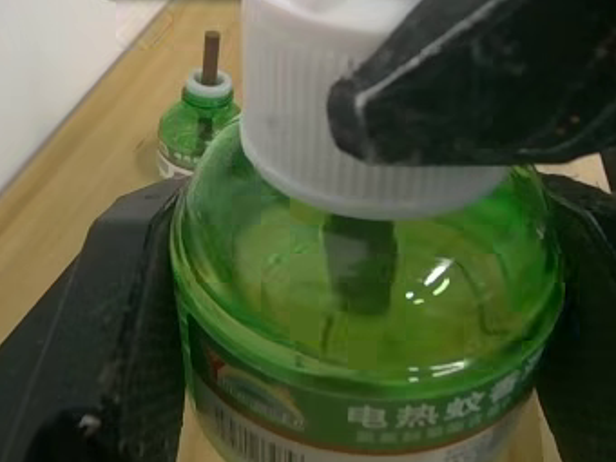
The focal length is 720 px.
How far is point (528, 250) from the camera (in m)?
0.070
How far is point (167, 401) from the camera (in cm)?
7.0
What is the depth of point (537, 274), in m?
0.070
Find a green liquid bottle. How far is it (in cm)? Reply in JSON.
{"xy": [365, 354], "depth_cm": 6.5}
